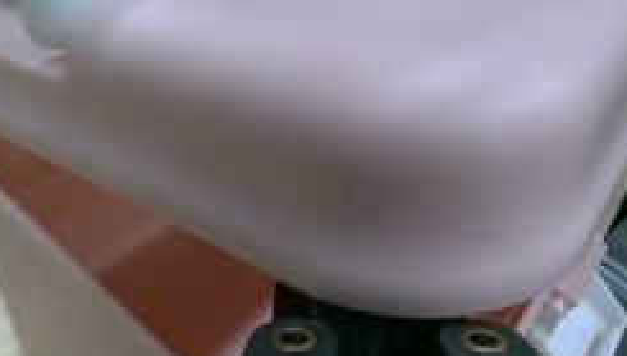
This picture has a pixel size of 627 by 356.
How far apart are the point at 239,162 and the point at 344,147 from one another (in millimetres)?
17

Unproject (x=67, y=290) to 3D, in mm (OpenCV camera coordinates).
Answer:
(-57, 26, 126)

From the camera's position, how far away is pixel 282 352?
0.069m

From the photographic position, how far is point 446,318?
0.079 m

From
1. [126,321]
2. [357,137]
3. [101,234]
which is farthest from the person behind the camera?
[101,234]

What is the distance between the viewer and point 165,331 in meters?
0.246

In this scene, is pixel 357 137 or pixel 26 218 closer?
pixel 357 137

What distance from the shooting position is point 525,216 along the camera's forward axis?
0.075m

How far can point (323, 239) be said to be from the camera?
7.7 cm

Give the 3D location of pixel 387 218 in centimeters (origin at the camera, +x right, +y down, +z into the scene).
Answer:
(1.0, 0.5, 7.3)

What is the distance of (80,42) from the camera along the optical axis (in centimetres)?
9.0

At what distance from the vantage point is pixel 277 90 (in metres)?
0.075

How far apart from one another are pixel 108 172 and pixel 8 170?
4.26 inches

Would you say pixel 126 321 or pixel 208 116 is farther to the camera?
pixel 126 321

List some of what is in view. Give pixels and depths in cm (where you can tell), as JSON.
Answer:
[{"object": "open box", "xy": [57, 303]}, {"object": "lid", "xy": [380, 111], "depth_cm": 7.0}]

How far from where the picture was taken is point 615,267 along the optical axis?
1286mm

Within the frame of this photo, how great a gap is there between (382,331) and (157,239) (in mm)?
219

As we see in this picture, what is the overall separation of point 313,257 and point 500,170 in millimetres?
28
